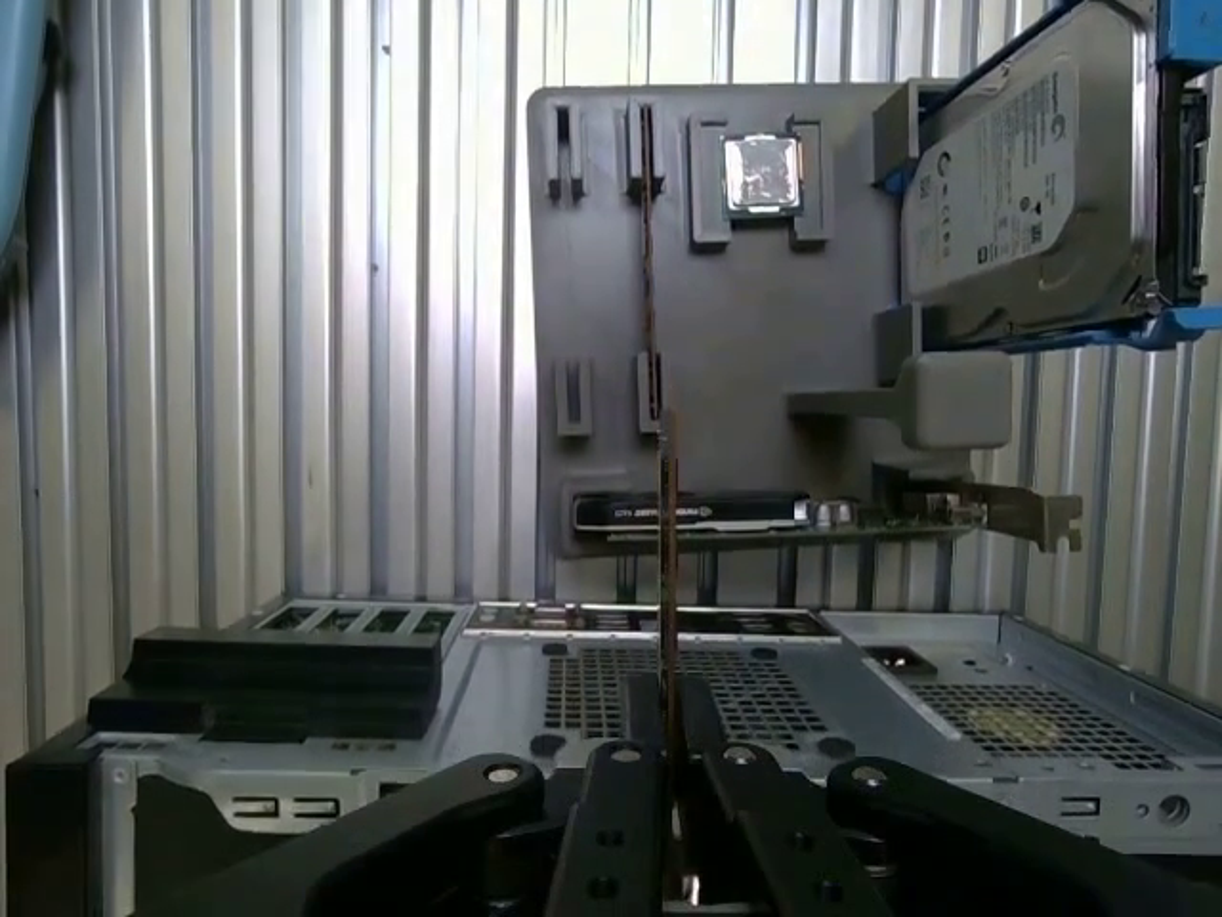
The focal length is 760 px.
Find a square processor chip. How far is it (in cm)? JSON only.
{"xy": [760, 161], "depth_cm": 33.1}
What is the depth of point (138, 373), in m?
0.342
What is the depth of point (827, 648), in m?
0.302
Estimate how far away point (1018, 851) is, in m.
0.091
